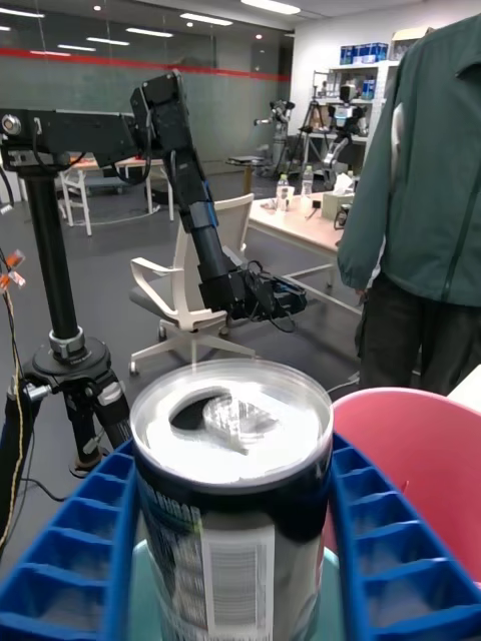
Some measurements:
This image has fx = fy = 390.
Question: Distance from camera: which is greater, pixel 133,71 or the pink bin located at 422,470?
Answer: pixel 133,71

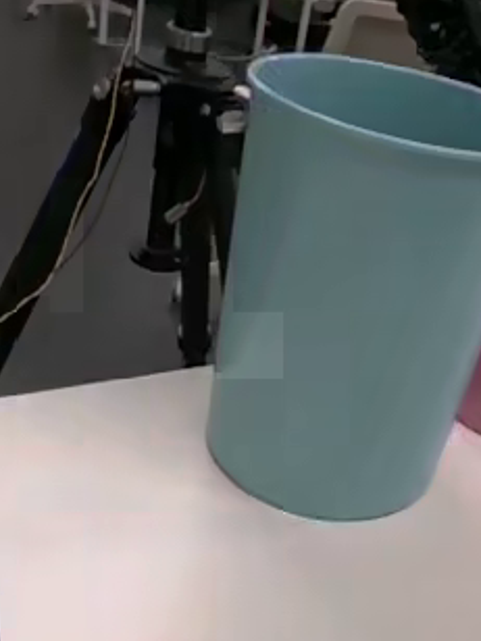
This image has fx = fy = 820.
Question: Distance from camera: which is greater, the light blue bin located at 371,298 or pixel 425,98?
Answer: pixel 425,98

